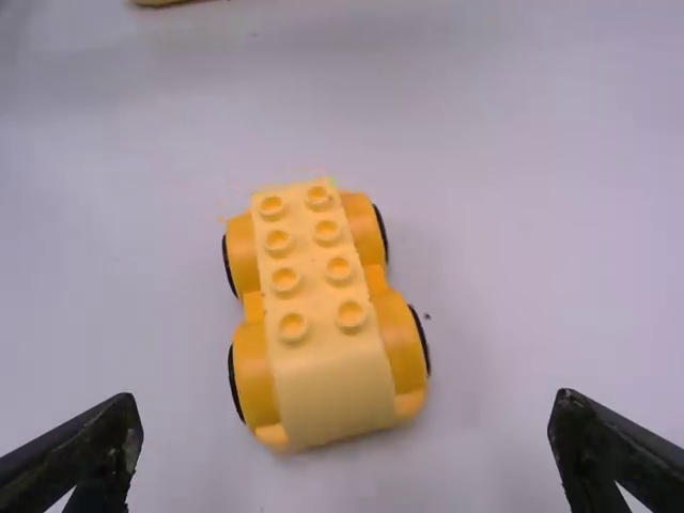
**Question:** depth from camera for the bumps at column 285, row 280
**Answer:** 12.8 centimeters

**Question:** How far apart, point to point, are the bumps at column 285, row 280 and pixel column 557, row 15?
**Answer:** 29.7 centimeters

**Question:** What's the distance to pixel column 447, row 152 from the camera position?
**Answer:** 21.6 centimeters

**Question:** Pixel column 590, row 485 and pixel column 656, row 184: which one is nearer to the camera?
**Answer:** pixel column 590, row 485

**Question:** What distance is pixel column 555, row 192 from the camera at?
**Answer:** 19.4 centimeters

